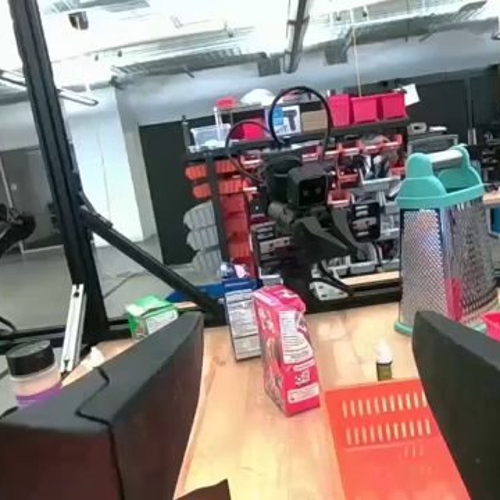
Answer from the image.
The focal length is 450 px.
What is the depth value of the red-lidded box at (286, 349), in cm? 45.5 centimetres.
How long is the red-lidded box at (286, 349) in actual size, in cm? 13.6 centimetres.
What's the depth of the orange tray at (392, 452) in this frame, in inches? 15.1 inches.
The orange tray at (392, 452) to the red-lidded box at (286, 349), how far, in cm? 13.4 centimetres.
